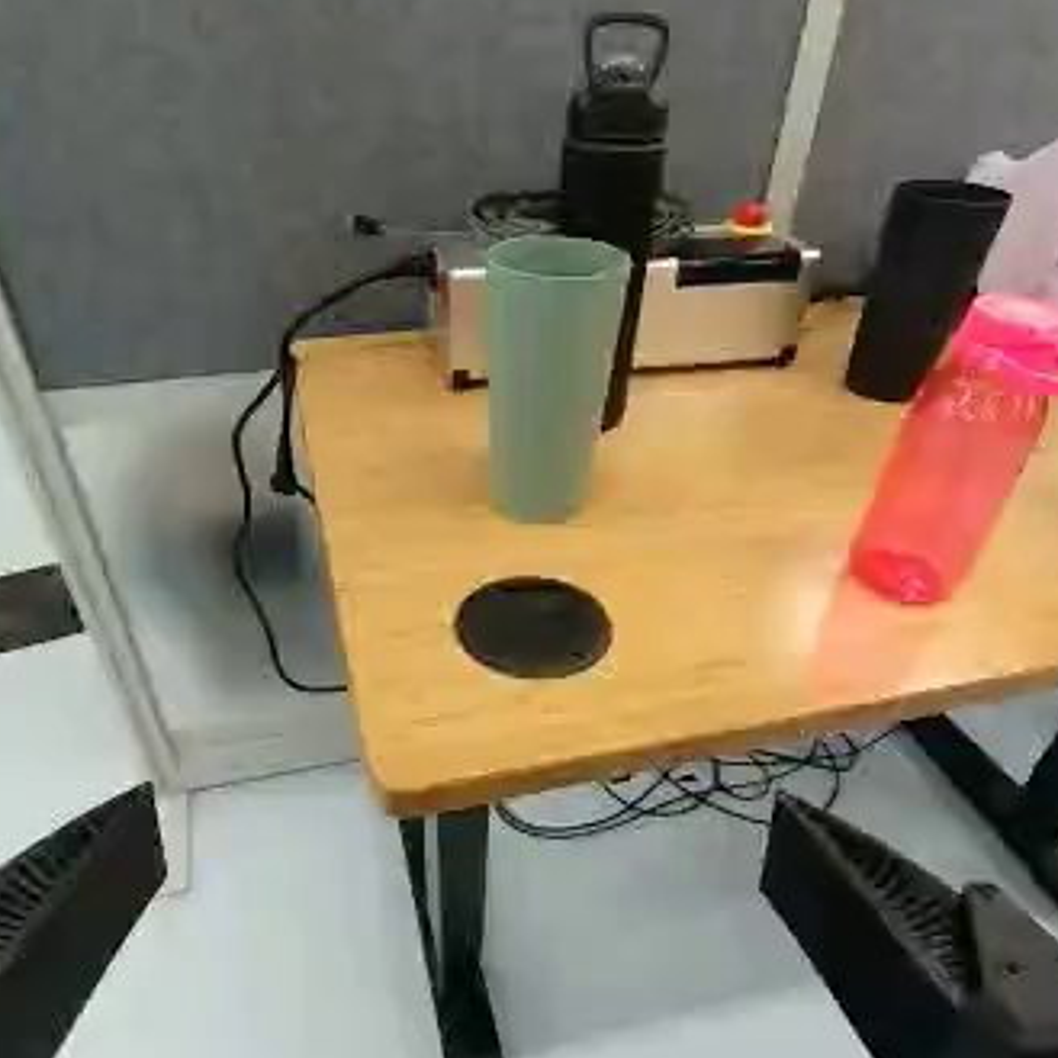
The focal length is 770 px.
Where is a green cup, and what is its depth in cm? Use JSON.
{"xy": [554, 287], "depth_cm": 43.0}
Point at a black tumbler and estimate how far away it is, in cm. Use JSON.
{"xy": [940, 223], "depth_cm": 60.2}
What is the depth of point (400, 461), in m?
0.617
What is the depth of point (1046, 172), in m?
0.723
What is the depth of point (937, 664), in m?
0.439
